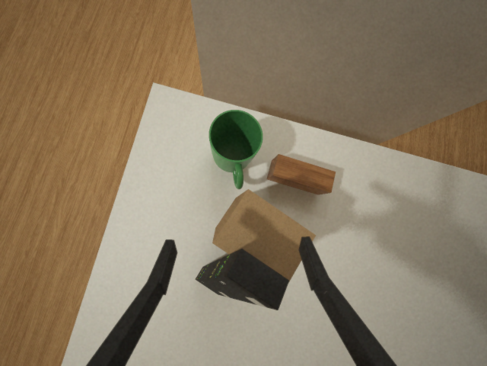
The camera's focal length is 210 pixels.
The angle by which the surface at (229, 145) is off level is 0°.
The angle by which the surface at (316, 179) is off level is 0°.
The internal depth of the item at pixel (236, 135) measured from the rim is 3 inches.
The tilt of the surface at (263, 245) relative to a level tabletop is 0°.
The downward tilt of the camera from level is 80°.
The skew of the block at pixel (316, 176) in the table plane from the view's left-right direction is 16°.
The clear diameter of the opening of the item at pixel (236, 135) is 3 inches.
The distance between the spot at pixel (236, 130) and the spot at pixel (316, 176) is 6 inches.
